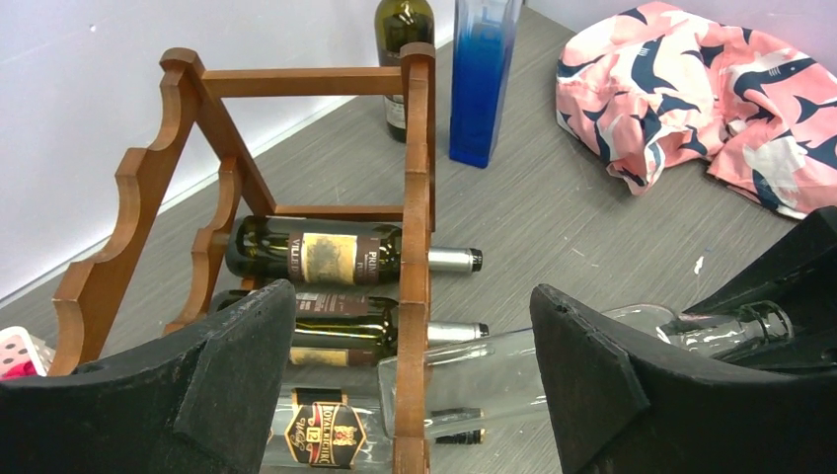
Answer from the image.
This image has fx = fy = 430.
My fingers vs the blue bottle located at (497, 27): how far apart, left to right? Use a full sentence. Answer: For the fingers to line up with the blue bottle located at (497, 27), the hand should shift 87 millimeters right.
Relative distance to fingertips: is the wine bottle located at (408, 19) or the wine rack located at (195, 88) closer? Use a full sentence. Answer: Of the wine bottle located at (408, 19) and the wine rack, the one the claw is nearest to is the wine rack.
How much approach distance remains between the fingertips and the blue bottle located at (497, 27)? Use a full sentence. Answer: The approach depth from the fingertips to the blue bottle located at (497, 27) is about 376 millimeters.
